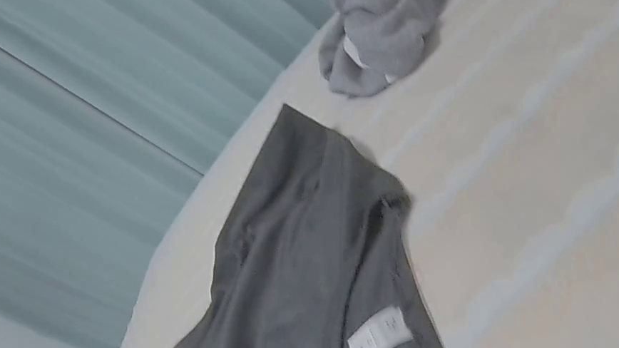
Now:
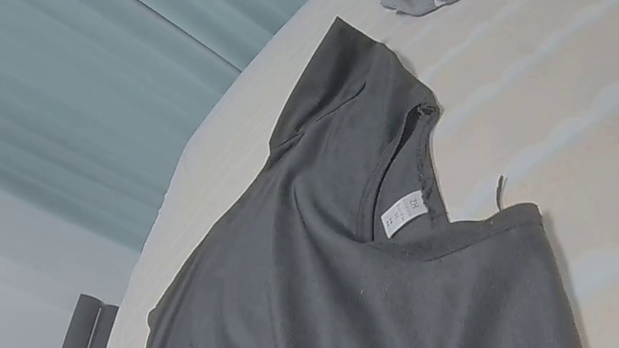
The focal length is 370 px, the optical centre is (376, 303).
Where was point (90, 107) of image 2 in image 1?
[56, 218]
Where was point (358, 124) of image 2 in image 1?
[315, 225]
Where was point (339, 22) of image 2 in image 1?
[287, 109]
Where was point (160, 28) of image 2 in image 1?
[121, 138]
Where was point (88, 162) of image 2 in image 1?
[58, 274]
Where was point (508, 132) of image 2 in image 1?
[506, 216]
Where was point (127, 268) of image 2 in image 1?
out of view
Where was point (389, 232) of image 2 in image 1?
out of view
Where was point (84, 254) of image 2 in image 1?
out of view
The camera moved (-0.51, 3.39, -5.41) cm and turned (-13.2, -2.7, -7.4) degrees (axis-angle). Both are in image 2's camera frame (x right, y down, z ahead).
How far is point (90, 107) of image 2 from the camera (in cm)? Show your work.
Match in image 1: (56, 218)
Lens distortion: too large to triangulate
Depth by eye: about 150.3 cm
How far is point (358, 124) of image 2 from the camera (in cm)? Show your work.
Match in image 1: (315, 225)
Lens distortion: too large to triangulate
Depth by eye: about 30.6 cm
